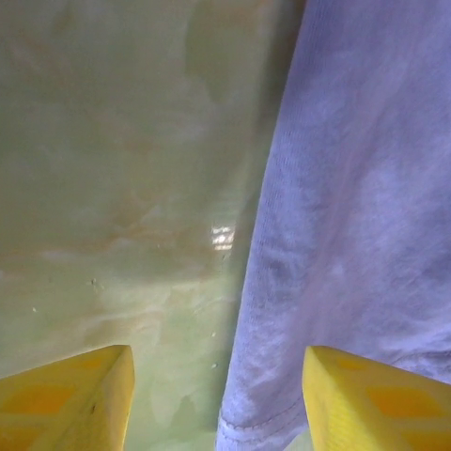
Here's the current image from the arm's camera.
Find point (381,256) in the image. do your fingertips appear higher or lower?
Lower.
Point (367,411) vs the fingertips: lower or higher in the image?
Lower.
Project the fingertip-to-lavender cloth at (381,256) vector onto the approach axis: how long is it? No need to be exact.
40 mm.
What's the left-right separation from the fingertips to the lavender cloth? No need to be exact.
Right by 57 mm.
